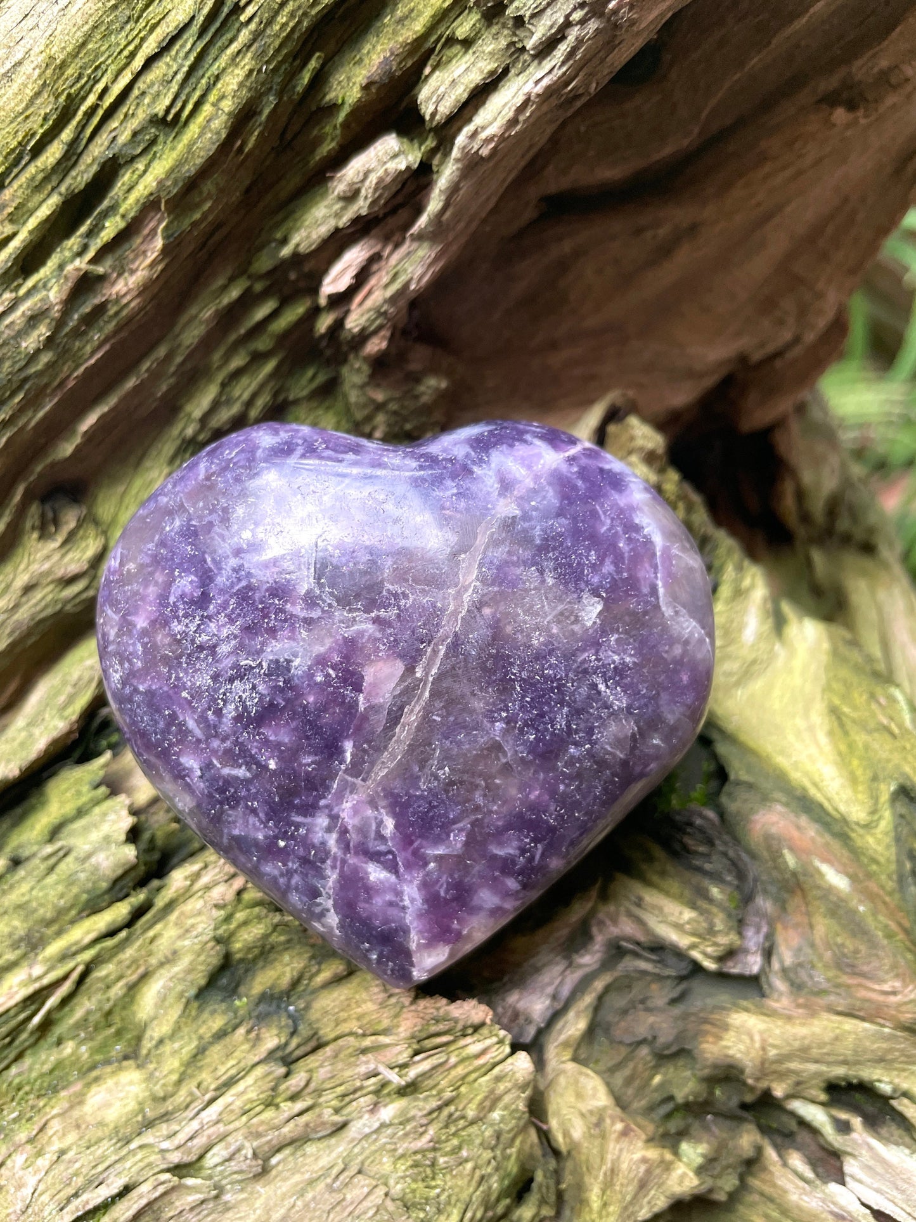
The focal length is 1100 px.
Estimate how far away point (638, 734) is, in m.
0.14
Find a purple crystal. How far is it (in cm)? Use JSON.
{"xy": [407, 671], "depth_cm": 13.3}
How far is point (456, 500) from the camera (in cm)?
13.8
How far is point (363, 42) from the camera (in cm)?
14.0
